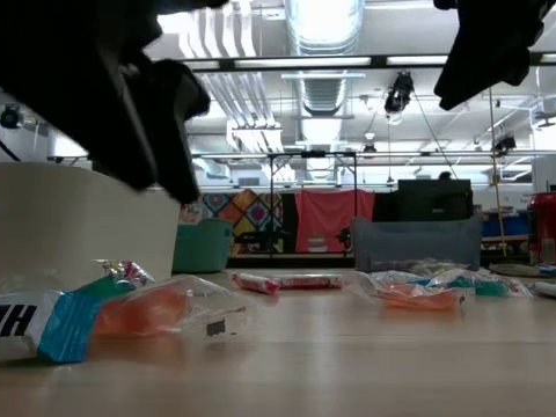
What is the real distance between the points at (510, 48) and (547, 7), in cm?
6.2
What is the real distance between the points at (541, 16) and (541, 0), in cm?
2.7
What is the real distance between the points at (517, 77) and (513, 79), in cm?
0.9
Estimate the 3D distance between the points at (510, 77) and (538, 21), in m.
0.09
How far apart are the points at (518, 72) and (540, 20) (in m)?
0.06
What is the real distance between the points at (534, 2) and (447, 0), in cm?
9.5
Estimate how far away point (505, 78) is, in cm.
41.6
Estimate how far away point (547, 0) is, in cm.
31.7
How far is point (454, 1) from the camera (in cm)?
38.8
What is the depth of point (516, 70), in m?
0.39
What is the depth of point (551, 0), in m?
0.33
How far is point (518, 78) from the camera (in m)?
0.39
